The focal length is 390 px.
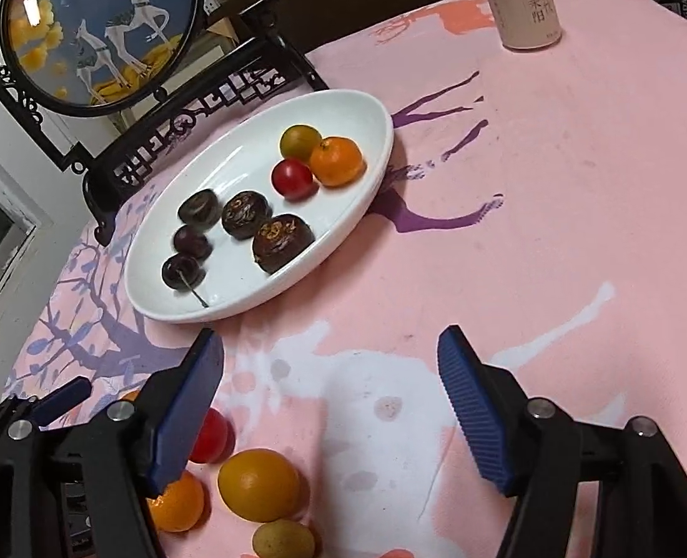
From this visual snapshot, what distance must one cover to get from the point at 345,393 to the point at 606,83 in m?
0.28

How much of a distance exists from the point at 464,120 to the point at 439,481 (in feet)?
0.78

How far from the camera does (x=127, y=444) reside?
70 mm

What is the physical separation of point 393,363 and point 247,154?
280 mm

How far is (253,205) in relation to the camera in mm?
280

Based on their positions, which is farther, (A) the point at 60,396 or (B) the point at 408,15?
(B) the point at 408,15

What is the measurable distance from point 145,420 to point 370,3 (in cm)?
116.3

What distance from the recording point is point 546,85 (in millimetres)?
239

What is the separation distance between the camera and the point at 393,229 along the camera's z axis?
235 mm

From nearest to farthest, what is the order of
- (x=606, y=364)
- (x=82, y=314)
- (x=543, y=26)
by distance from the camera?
(x=606, y=364) → (x=543, y=26) → (x=82, y=314)

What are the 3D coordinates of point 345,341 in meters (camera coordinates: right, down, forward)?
(0.001, 0.033, 0.203)

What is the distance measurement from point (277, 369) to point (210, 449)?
0.06 metres

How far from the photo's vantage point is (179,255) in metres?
0.27

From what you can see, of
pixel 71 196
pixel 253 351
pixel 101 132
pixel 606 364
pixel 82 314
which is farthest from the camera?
pixel 101 132

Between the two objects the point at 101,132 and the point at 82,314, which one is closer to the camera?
the point at 82,314

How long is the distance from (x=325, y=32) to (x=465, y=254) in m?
1.08

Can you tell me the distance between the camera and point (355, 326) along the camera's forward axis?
205mm

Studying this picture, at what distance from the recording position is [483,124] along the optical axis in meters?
0.25

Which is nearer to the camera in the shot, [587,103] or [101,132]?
[587,103]

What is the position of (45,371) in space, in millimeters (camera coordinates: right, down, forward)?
(-357, 126, 354)

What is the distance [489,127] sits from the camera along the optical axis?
242mm

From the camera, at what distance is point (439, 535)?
12.4 cm

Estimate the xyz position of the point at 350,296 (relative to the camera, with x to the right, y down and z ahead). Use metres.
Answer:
(0.004, 0.010, 0.219)
